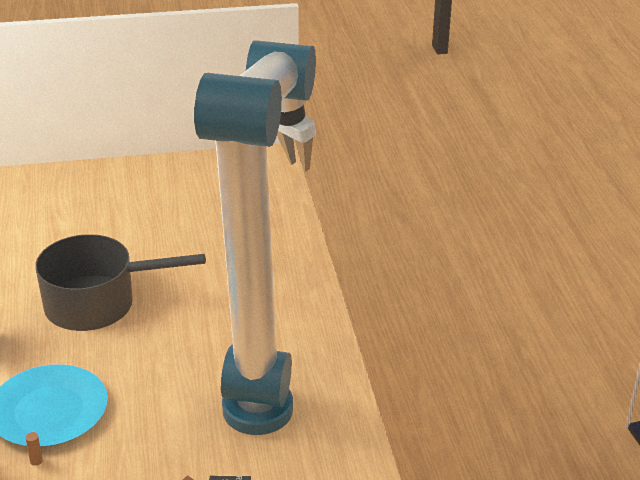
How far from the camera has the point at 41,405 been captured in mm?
2288

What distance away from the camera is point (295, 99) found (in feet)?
7.296

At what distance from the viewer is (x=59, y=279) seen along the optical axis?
259.8 centimetres

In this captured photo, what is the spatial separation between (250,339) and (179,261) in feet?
1.379

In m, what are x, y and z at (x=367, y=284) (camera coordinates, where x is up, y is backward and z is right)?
(-0.143, -3.721, 0.153)

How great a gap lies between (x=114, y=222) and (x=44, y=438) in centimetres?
74.1

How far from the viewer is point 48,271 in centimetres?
255.7

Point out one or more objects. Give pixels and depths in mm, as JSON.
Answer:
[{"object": "plate", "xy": [51, 404], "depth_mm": 2291}, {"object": "cylinder", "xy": [34, 448], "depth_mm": 2138}]

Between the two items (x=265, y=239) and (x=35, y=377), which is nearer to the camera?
(x=265, y=239)

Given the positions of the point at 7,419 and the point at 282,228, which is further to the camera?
the point at 282,228

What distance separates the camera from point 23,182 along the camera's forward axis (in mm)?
2958

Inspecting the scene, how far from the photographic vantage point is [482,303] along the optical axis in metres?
3.646

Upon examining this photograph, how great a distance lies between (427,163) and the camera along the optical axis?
4327mm

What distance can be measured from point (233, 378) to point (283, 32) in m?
1.095

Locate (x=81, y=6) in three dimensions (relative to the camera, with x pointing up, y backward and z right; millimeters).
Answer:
(1097, -5443, -1120)

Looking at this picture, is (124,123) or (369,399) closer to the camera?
(369,399)

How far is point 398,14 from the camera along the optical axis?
540.3 centimetres

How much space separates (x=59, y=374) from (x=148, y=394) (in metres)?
0.190
